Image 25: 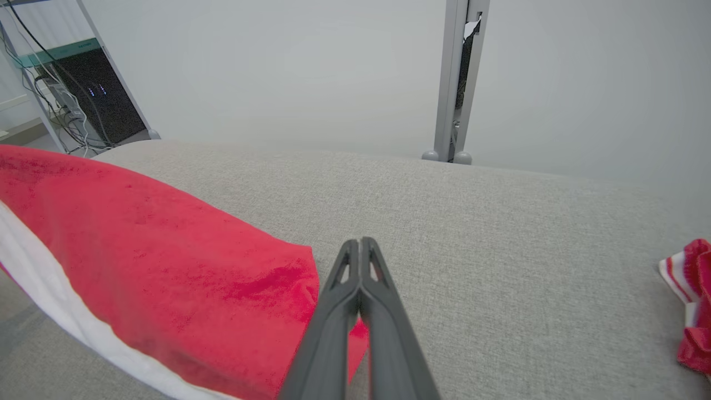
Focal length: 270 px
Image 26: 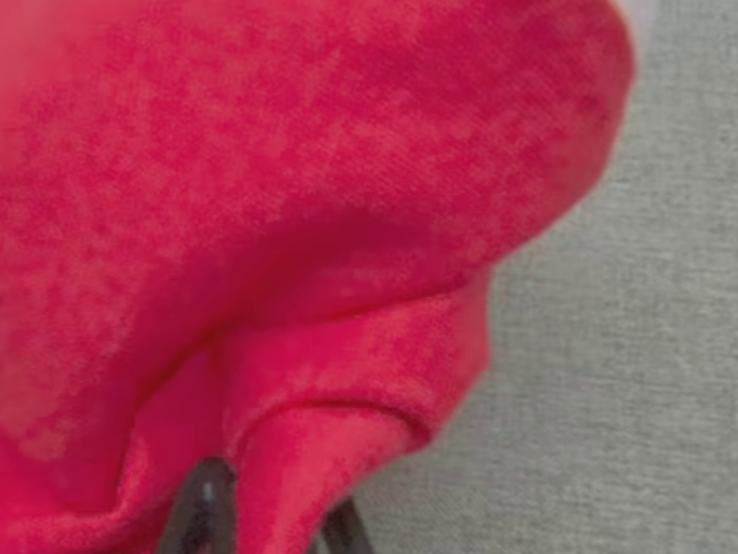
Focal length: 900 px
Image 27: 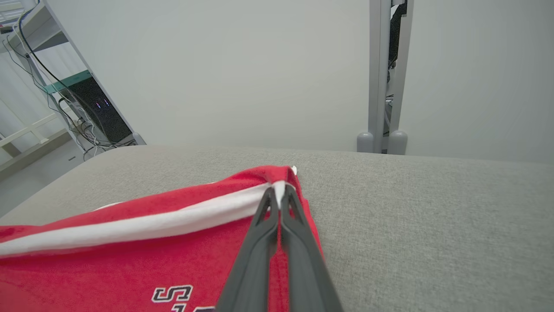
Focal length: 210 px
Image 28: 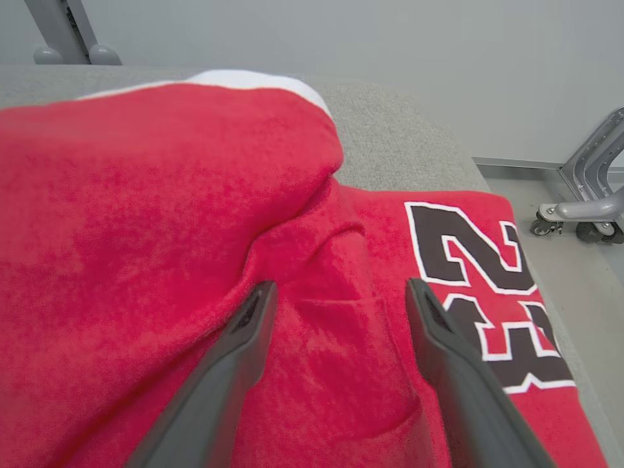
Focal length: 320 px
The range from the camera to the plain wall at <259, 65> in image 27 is 52.6 centimeters.
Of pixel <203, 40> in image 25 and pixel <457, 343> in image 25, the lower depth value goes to pixel <457, 343> in image 25.
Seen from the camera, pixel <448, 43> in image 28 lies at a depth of 51.2 centimeters.
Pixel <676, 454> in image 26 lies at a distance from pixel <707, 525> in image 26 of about 1.3 centimeters.
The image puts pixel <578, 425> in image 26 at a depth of 15.6 centimeters.
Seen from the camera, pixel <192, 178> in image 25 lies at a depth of 37.8 centimeters.
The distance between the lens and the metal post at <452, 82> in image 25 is 54.8 centimeters.
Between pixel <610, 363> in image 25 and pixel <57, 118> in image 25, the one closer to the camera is pixel <610, 363> in image 25.
